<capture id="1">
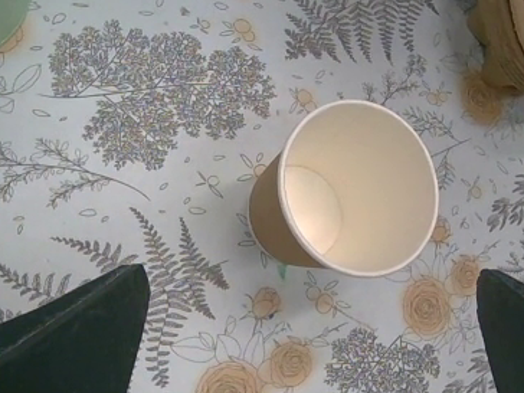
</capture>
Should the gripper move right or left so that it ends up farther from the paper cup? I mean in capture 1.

left

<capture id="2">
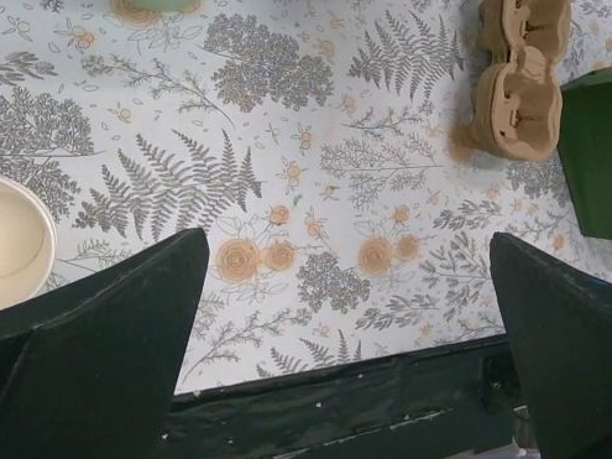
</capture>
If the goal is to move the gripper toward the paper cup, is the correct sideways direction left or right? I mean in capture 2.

left

